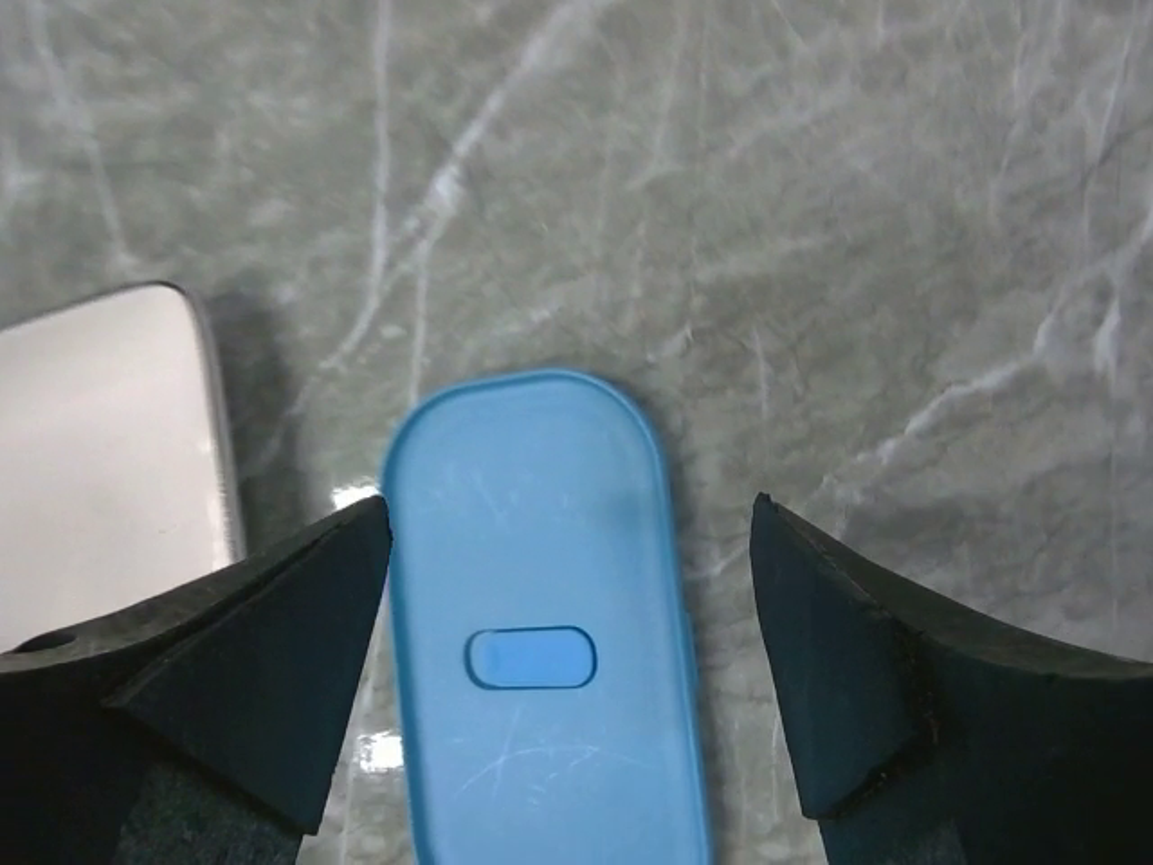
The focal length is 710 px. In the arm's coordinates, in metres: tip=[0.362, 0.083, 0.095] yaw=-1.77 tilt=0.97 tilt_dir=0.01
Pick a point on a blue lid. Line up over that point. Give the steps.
Blue lid: at (546, 671)
Where the gripper would land: (650, 502)
Offset right in the picture: about -0.036 m
Offset up in the picture: about -0.055 m
Picture right, in the arm's axes = (cos(yaw), sin(yaw)) = (cos(-1.77), sin(-1.77)) = (-0.198, -0.980)
Picture up, in the arm's axes = (-sin(yaw), cos(yaw)) = (0.980, -0.198)
Move = offset right * picture right + offset up * picture up = -0.036 * (-0.198, -0.980) + (-0.055) * (0.980, -0.198) = (-0.047, 0.046) m
Goal = tip + move = (0.362, 0.083) + (-0.047, 0.046) = (0.315, 0.129) m
Distance to move = sqrt((-0.047)^2 + 0.046^2) = 0.066 m
Lined up before the move (within 0.02 m)? 0.066 >= 0.02, so no
